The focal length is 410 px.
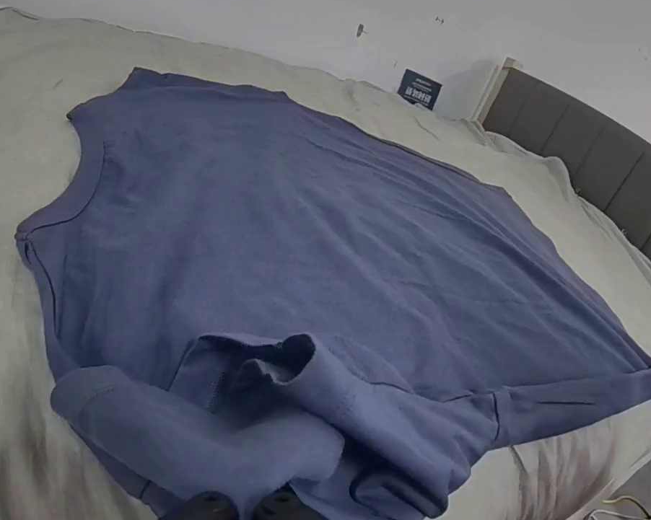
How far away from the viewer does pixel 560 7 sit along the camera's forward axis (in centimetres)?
135.8

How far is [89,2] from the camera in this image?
0.853 meters

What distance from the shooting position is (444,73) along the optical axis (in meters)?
1.409

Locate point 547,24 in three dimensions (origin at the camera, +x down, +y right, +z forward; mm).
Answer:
(-984, 954, 1395)

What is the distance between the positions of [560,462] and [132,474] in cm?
28.7

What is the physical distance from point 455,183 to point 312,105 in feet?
0.861

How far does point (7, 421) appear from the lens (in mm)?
111

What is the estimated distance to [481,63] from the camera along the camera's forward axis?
1.428 m

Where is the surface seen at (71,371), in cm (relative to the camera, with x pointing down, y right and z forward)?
(4.1, -9.5, 13.0)

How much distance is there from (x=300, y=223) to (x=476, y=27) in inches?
57.23

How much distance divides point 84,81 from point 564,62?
6.250 feet

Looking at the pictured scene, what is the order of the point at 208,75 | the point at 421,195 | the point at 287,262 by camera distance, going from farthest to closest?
the point at 208,75 > the point at 421,195 > the point at 287,262

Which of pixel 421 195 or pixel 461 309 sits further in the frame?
pixel 421 195

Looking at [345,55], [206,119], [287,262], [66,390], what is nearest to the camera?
[66,390]

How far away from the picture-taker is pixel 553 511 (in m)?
0.249

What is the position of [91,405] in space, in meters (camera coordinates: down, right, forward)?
(0.049, -0.078, 0.116)

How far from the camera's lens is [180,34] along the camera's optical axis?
101.4cm

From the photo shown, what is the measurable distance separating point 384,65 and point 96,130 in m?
1.230

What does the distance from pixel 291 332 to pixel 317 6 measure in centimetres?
122.0

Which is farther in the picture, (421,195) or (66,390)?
(421,195)

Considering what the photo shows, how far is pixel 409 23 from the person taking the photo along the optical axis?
4.080ft

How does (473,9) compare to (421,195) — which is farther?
(473,9)

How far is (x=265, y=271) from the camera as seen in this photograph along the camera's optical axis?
0.237 metres
